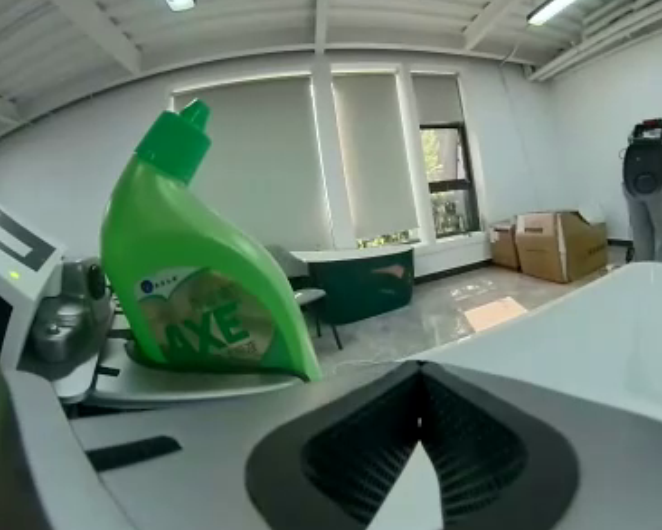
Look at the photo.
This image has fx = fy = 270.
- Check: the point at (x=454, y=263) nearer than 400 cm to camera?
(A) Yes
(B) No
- (A) Yes
